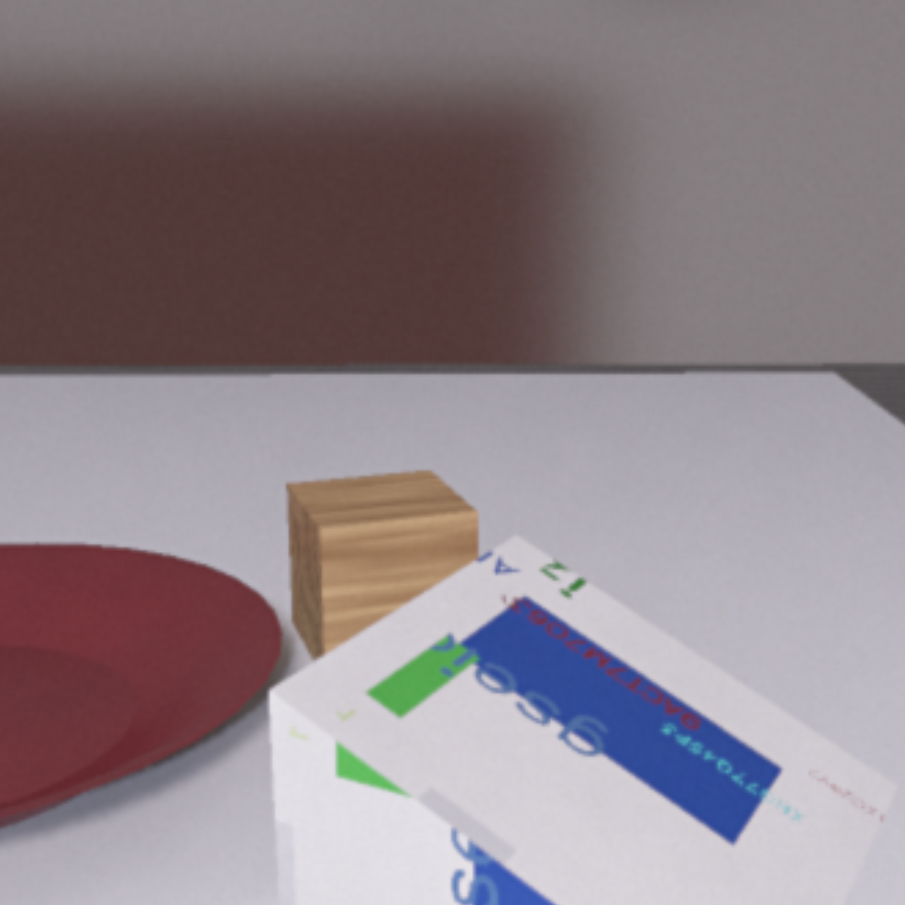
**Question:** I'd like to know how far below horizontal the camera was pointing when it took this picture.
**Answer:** 15 deg

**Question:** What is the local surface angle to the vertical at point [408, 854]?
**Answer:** 0 deg

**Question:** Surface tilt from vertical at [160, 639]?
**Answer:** 63 deg

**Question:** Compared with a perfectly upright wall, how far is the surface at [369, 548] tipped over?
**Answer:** 0 deg

